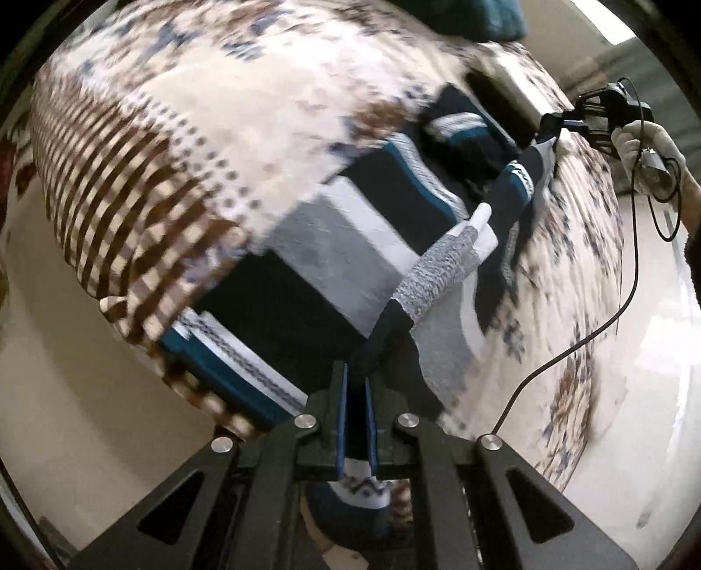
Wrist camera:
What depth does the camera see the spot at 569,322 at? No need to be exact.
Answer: Approx. 42 cm.
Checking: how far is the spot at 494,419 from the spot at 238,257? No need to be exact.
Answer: Approx. 38 cm.
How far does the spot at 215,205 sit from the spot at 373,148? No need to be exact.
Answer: Approx. 18 cm.
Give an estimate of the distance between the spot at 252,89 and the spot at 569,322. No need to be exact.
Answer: Approx. 66 cm.
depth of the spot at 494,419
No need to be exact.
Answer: Approx. 31 cm.
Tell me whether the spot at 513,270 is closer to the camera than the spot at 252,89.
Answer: No.
